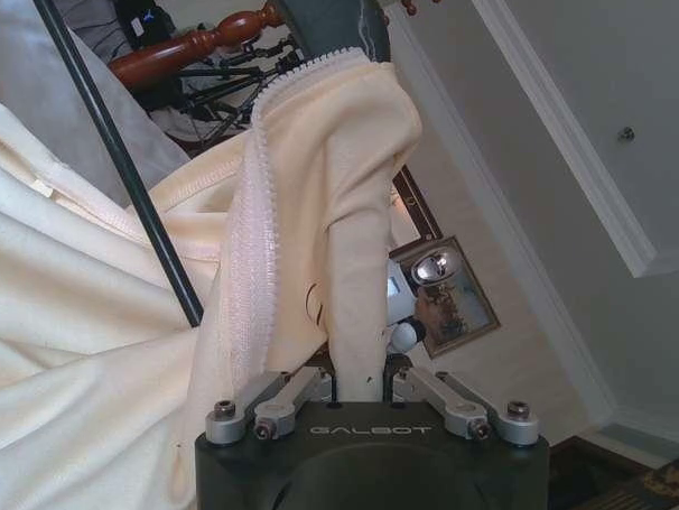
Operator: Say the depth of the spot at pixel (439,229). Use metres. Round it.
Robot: 3.5
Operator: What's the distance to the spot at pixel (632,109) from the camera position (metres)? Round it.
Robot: 2.2
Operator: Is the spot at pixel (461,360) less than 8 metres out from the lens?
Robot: Yes
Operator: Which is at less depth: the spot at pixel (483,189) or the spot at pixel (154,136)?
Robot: spot at pixel (154,136)
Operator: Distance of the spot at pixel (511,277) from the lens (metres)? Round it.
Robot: 3.5
